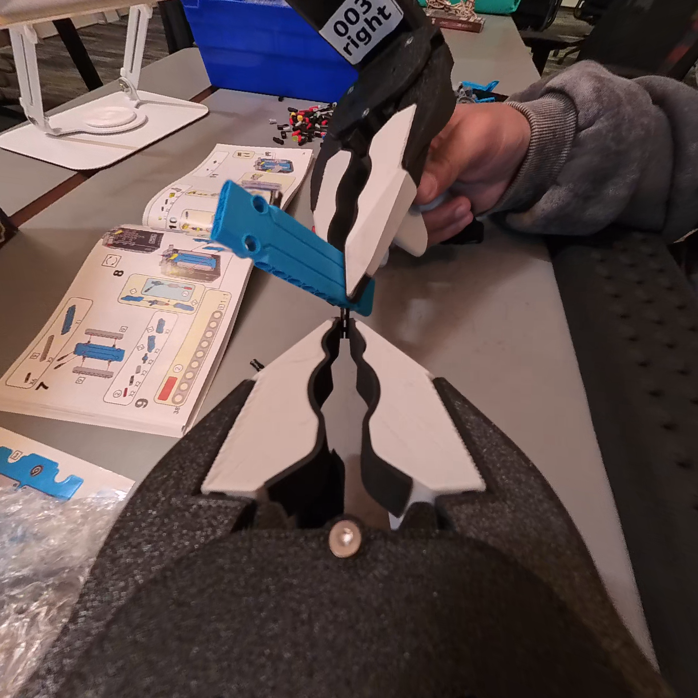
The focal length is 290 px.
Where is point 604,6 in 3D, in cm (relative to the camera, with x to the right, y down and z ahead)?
(247.7, -331.9, 284.0)

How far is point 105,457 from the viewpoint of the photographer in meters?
0.167

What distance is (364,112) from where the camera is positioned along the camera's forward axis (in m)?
0.169

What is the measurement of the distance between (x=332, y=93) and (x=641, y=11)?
4.069ft

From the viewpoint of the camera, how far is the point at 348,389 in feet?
0.646

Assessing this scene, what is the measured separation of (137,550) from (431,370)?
18.4 cm

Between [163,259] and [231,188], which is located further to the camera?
[163,259]

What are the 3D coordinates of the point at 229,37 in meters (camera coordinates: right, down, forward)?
(-0.179, -0.467, 0.439)

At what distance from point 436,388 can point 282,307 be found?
6.75 inches

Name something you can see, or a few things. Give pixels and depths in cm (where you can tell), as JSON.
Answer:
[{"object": "white stand", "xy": [102, 120], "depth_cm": 38.5}, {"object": "blue panel", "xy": [279, 241], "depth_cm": 11.6}, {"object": "grey table", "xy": [472, 358], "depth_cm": 21.4}, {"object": "blue bin", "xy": [272, 49], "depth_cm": 44.0}, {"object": "small black pin", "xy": [344, 320]}, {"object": "open instruction booklet", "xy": [124, 340], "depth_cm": 20.4}]

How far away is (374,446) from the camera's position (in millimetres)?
73

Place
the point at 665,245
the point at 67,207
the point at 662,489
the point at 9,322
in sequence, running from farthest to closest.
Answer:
the point at 67,207 → the point at 665,245 → the point at 9,322 → the point at 662,489

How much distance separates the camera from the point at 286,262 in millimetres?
119

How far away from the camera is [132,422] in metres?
0.177

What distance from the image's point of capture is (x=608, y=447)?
17.7 cm

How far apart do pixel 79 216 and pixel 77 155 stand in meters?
0.128

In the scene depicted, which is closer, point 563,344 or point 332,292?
point 332,292

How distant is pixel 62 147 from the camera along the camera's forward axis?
357mm
